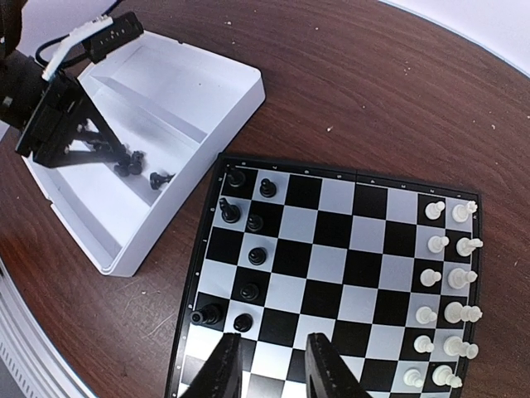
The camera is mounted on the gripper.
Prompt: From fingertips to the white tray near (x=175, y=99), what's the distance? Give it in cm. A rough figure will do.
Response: ~33 cm

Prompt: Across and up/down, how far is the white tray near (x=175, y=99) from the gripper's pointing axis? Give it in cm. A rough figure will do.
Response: left: 12 cm, up: 7 cm

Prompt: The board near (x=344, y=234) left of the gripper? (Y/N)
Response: N

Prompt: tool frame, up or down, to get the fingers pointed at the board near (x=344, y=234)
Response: down

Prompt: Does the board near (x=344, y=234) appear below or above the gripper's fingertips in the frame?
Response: above

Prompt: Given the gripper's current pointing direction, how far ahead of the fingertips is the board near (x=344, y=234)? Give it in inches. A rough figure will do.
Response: ~6 in

